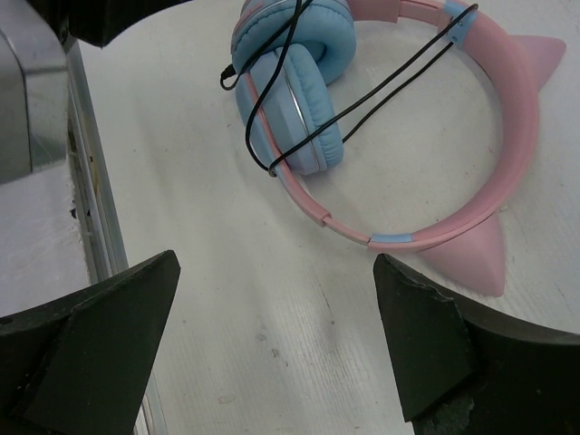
**Question:** Determine the axial distance between the fingertips and the headband located at [517, 117]. Answer in m. Round it. Answer in JSON.
**Answer:** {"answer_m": 0.10}

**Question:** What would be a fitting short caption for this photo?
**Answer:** Cat-ear headphones on a white surface

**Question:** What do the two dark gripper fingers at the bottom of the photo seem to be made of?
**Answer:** Black plastic or rubber

**Question:** I need to center on the headband located at [517, 117]. Shift left or right? Answer in JSON.
**Answer:** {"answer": "right"}

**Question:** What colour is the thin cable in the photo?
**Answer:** The cable is black.

